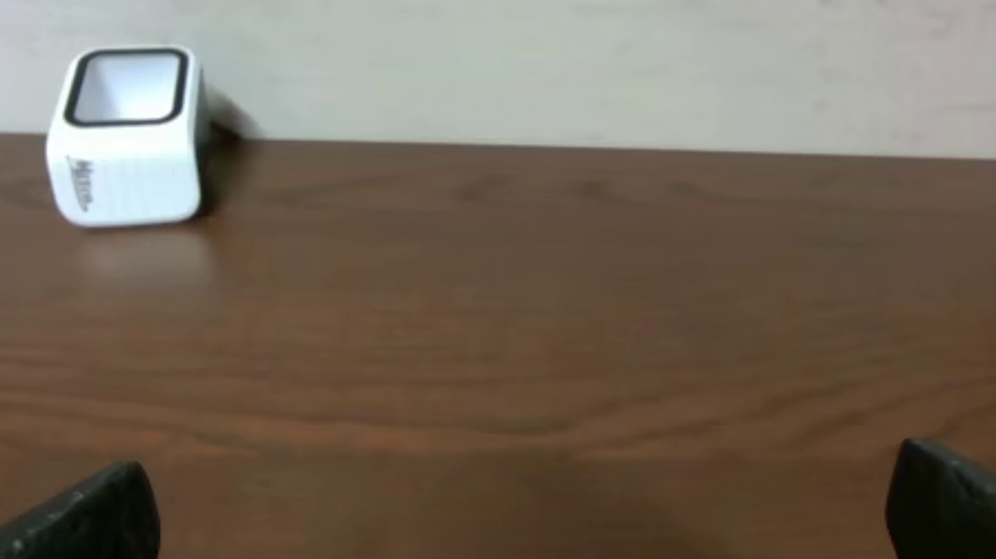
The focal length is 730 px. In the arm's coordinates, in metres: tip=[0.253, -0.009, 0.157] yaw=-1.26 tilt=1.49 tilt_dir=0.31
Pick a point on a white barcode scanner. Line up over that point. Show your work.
White barcode scanner: pixel (128, 134)
Going straight down, the gripper lands: below the image
Offset right in the image ≈ -0.241 m
Offset up in the image ≈ 0.363 m
Image right, in the arm's axes = (cos(yaw), sin(yaw)) = (cos(-1.26), sin(-1.26)) = (0.306, -0.952)
Image up, in the arm's axes = (-sin(yaw), cos(yaw)) = (0.952, 0.306)
Move = offset right * image right + offset up * image up = -0.241 * (0.306, -0.952) + 0.363 * (0.952, 0.306) = (0.272, 0.341) m
Goal = tip + move = (0.253, -0.009) + (0.272, 0.341) = (0.525, 0.332) m
Distance to move = sqrt(0.272^2 + 0.341^2) = 0.436 m
Lined up to begin with (within 0.02 m)? 0.436 >= 0.02, so no
